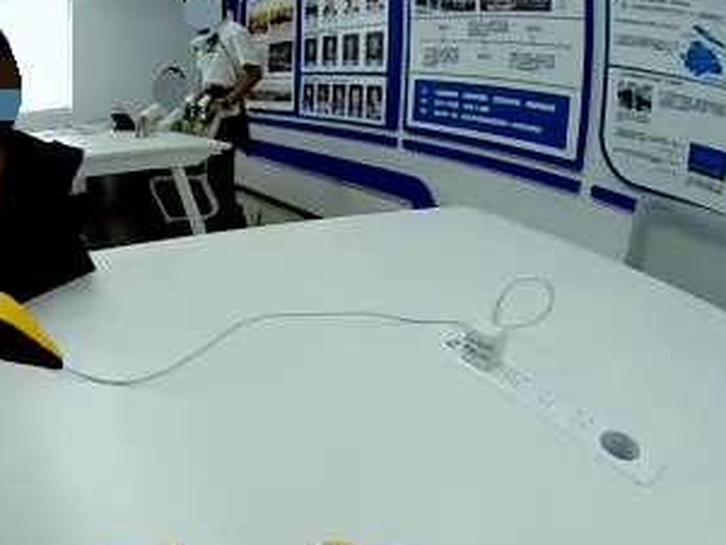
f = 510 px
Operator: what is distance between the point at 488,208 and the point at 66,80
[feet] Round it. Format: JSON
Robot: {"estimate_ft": 12}
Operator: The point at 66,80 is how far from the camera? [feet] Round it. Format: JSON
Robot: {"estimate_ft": 12}
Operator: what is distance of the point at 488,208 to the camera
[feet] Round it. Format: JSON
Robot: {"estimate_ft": 9}
